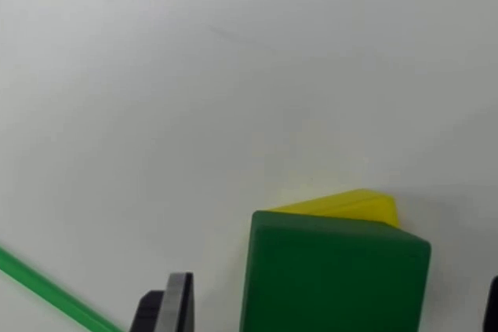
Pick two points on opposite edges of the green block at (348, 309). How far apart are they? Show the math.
Real size: about 5.9 cm
Edges: (243, 299), (419, 317)
Apparent size = sqrt((419 - 243)^2 + (317 - 299)^2) = 177 px
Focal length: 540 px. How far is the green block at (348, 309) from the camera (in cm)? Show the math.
Depth = focal length * real size / apparent size = 540 * 5.9 / 177 = 18.0 cm
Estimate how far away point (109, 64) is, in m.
0.241
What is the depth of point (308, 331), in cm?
18.3
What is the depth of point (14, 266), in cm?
25.2
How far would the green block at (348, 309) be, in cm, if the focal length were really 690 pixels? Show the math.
Depth = focal length * real size / apparent size = 690 * 5.9 / 177 = 23.0 cm
